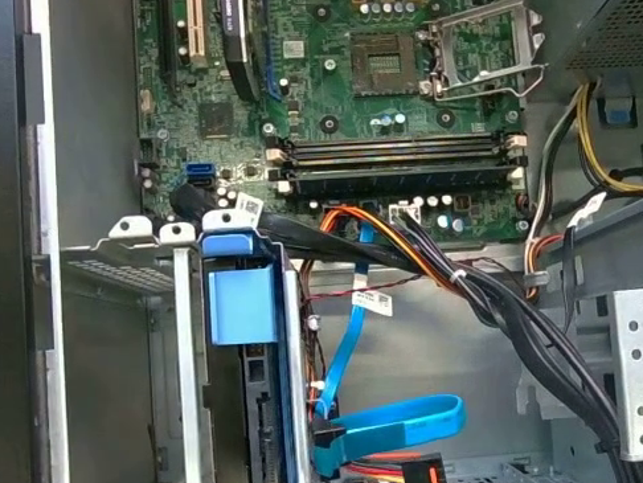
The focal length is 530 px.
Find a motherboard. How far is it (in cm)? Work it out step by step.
Position in the image: (303, 103)
Edges: (139, 120), (520, 120)
Apparent size = 520 - 139 = 381 px
Physical size ~ 24.3 cm
Depth = focal length * physical size / apparent size = 530 * 24.3 / 381 = 33.8 cm
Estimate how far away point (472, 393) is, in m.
0.346
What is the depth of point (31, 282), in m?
0.168
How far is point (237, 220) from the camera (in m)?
0.186
